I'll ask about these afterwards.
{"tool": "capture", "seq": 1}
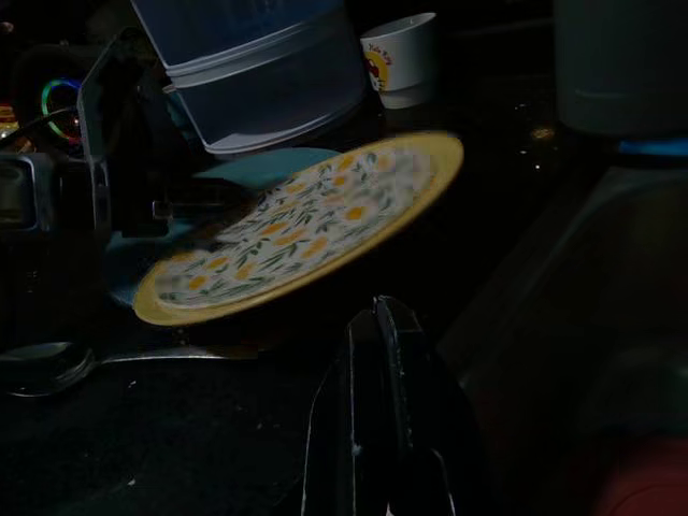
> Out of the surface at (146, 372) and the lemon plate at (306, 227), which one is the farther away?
the lemon plate at (306, 227)
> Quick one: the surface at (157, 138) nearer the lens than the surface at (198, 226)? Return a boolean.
false
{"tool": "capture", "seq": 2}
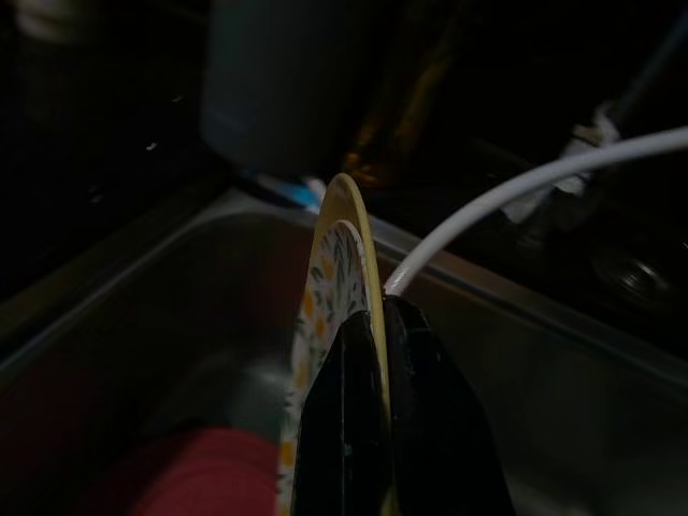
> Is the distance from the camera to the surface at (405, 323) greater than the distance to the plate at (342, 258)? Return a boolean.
false
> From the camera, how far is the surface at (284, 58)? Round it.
29 cm
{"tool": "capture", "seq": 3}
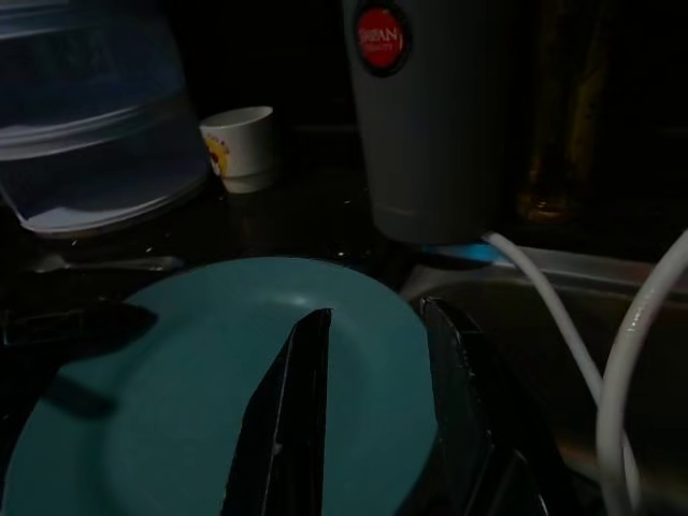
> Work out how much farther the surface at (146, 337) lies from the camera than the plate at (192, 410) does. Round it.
4 cm
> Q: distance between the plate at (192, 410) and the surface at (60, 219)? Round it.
35 cm
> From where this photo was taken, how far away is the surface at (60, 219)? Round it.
46 cm
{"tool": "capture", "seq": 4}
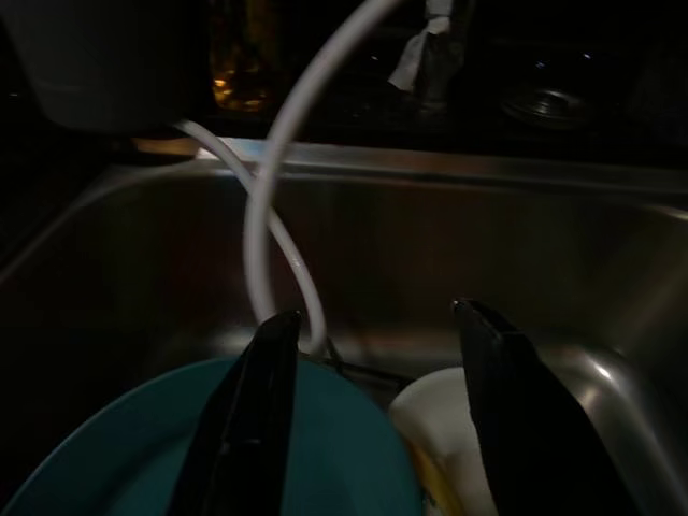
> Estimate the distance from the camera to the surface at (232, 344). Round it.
40 cm
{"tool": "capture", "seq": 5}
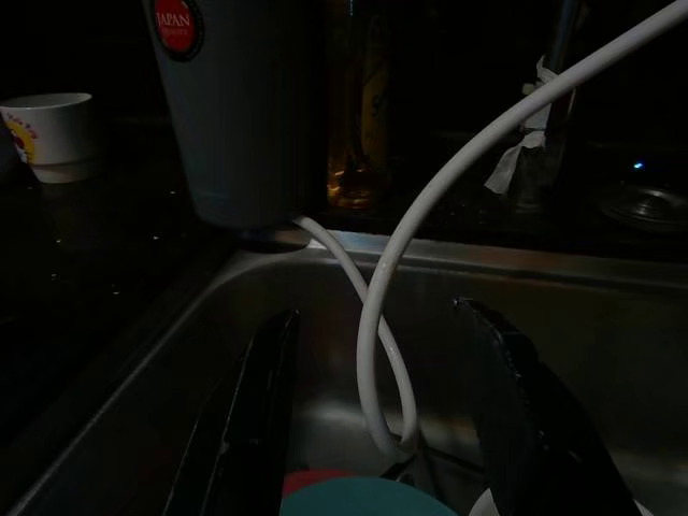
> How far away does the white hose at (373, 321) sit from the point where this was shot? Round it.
23 cm
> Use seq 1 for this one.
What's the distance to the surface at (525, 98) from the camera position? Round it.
41 cm
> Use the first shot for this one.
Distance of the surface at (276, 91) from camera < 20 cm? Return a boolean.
false
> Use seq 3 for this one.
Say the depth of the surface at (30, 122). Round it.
42 cm
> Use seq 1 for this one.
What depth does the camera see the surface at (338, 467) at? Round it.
7 cm
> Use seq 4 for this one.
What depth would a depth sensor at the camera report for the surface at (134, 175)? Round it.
32 cm
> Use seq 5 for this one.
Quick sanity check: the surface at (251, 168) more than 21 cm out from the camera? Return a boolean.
true
